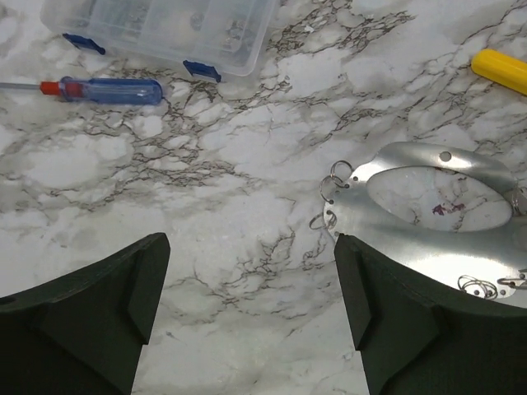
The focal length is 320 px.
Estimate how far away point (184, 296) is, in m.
0.29
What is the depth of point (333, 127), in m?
0.28
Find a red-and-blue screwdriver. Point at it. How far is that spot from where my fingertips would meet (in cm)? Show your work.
Where the fingertips would meet: pixel (251, 242), depth ≈ 14.9 cm
Red-and-blue screwdriver: pixel (103, 90), depth ≈ 29.9 cm
Ahead = object depth - fingertip depth = 29.9 - 14.9 = 15.0 cm
Right of the fingertips ≈ -14.5 cm
Down from the fingertips ≈ -12.2 cm
Distance = √(ahead² + right² + down²) = √(15.0² + (-14.5)² + (-12.2)²) = 24.2 cm
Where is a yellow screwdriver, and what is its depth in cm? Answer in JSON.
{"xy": [502, 69], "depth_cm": 25.2}
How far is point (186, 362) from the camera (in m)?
0.28
